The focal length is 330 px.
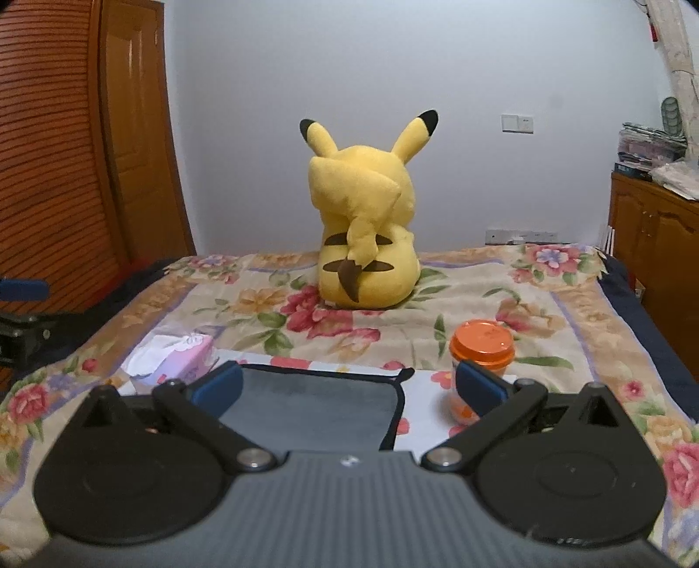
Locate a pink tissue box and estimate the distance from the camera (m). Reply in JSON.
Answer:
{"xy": [181, 356], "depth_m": 0.467}

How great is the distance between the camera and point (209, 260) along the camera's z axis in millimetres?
1012

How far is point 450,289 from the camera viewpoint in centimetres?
73.8

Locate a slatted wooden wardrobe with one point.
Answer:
(53,144)

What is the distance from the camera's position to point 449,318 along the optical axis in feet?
2.093

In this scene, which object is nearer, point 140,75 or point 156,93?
point 140,75

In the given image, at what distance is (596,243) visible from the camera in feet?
4.580

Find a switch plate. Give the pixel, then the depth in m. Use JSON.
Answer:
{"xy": [512, 124], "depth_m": 1.267}

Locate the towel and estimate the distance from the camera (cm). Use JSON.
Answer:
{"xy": [315, 402], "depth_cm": 43.5}

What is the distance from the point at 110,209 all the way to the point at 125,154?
803 mm

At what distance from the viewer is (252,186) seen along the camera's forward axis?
1674mm

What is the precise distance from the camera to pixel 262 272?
0.937 metres

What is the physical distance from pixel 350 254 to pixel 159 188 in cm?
151.8

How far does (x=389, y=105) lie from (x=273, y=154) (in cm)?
65.4

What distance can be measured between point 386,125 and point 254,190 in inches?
31.20

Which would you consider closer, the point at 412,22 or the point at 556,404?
the point at 556,404

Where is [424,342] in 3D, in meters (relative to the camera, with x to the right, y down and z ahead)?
(0.134, 0.103, 0.579)

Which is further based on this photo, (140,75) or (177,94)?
(177,94)

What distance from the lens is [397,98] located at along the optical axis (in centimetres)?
133.6

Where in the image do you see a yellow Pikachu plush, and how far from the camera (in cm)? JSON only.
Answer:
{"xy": [367, 223], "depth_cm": 60.7}

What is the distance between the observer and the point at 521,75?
1.138 metres

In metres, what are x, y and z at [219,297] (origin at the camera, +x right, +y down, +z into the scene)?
(-0.353, 0.029, 0.815)
